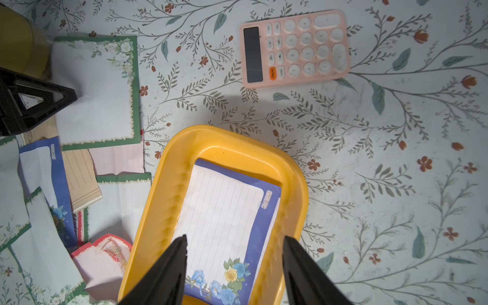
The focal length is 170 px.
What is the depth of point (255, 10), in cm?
25.5
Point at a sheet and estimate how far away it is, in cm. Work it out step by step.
Pixel: (99, 122)
Opposite edges: (93, 37), (97, 147)
Apparent size = sqrt((97 - 93)**2 + (147 - 37)**2) = 110 px
Actual size ~ 17.9 cm
Depth = focal length * actual size / apparent size = 170 * 17.9 / 110 = 27.7 cm
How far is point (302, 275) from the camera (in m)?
0.076
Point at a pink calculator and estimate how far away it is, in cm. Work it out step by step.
Pixel: (295, 49)
Opposite edges: (242, 56), (347, 43)
Apparent size = sqrt((347 - 242)**2 + (56 - 43)**2) = 106 px
Actual size ~ 13.9 cm
Depth = focal length * actual size / apparent size = 170 * 13.9 / 106 = 22.3 cm
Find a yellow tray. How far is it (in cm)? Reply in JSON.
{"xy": [238, 153], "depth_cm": 24.0}
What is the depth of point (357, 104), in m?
0.226
